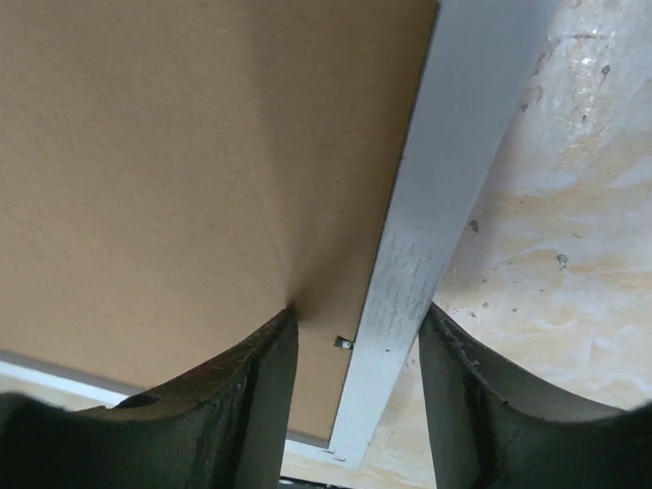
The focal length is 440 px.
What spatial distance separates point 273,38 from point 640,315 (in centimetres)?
13.6

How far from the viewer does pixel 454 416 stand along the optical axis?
3.32 inches

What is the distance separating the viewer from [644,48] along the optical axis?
82 mm

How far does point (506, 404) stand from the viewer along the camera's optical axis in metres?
0.06

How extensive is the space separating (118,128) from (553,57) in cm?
11.2

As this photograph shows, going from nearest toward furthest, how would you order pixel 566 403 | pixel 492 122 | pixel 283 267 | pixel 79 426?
1. pixel 79 426
2. pixel 566 403
3. pixel 492 122
4. pixel 283 267

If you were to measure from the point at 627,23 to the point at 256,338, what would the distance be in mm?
104

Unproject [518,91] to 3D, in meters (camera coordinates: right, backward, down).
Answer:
(0.040, -0.088, -0.032)

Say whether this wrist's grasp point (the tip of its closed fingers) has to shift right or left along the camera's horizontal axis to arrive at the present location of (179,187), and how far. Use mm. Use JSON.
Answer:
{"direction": "left", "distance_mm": 54}

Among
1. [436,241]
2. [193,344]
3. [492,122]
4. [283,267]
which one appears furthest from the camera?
[193,344]

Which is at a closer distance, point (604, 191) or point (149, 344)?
point (604, 191)

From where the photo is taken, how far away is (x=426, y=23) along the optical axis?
88 millimetres

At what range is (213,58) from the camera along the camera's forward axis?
4.16 inches

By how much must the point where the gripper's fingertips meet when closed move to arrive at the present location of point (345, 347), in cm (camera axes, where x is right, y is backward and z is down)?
(-0.2, -2.1, 1.8)

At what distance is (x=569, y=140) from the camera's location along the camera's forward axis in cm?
9.9

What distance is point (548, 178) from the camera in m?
0.11

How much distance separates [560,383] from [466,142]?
0.12 meters

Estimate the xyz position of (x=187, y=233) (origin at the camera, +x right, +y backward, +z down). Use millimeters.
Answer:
(-45, -149, -3)

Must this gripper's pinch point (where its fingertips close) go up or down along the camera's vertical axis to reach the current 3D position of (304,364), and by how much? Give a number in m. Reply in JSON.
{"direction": "down", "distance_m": 0.028}

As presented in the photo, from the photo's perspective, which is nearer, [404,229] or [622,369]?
[404,229]

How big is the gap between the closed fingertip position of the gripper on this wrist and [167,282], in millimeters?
73

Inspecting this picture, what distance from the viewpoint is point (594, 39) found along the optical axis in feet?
0.27

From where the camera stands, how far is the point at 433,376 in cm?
11.1

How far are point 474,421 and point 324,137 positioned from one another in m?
0.07

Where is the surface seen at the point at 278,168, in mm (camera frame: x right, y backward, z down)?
(-13, -122, -21)

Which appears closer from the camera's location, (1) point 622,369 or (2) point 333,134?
(2) point 333,134

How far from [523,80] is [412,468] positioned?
0.25 m
